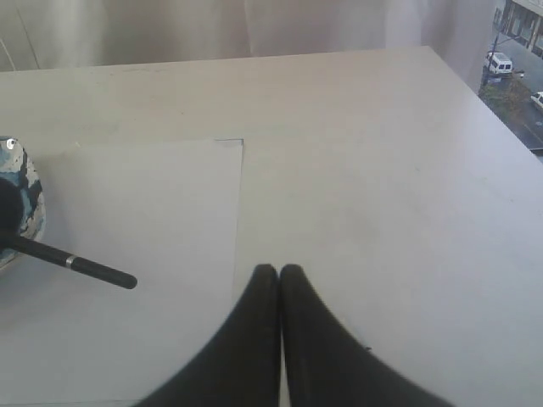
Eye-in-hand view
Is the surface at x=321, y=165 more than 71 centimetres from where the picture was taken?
no
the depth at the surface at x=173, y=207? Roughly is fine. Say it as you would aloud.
forty centimetres
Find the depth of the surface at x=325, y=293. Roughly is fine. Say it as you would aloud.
thirty-one centimetres
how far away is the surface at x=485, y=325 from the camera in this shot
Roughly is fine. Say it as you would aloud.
twenty-eight centimetres
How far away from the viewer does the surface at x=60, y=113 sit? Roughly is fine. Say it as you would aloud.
fifty-seven centimetres
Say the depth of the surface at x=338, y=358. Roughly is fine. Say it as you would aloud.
seven centimetres
